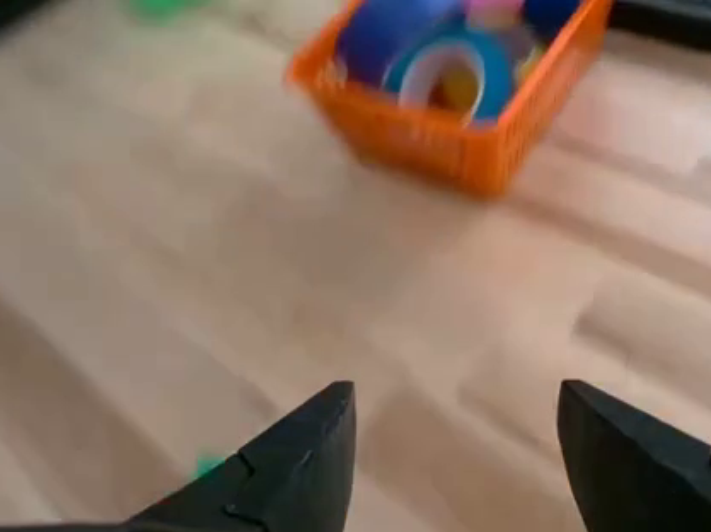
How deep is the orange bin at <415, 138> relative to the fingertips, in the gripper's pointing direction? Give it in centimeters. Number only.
16

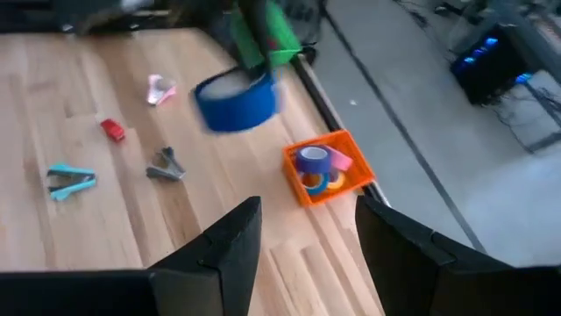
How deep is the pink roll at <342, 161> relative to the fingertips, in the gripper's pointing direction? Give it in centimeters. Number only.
40

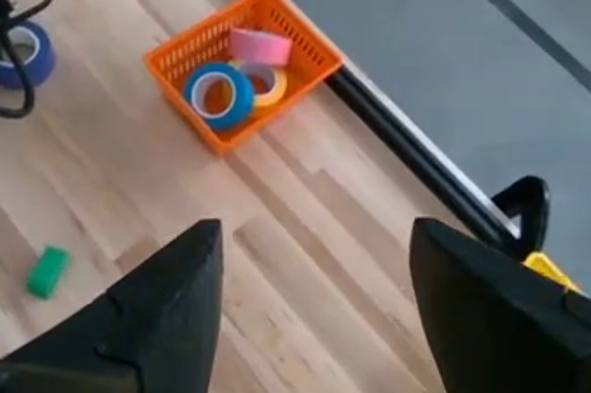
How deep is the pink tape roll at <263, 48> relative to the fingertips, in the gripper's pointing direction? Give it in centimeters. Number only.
43

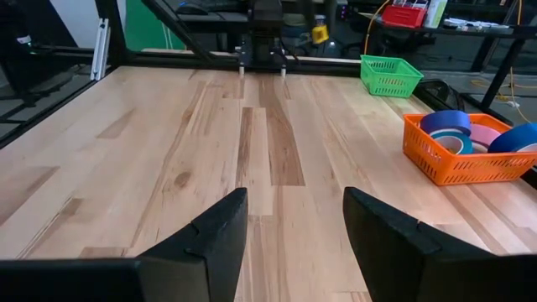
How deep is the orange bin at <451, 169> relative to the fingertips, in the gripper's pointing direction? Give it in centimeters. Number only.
21

